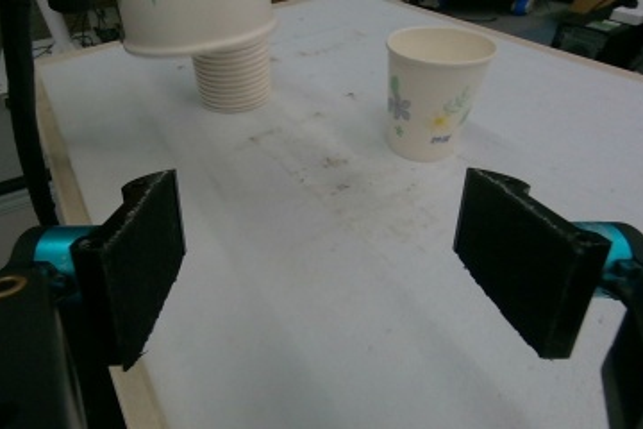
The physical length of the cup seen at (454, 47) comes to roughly 9.7 centimeters.
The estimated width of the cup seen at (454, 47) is 5.8 centimeters.
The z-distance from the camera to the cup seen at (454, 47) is 28.7 centimeters.
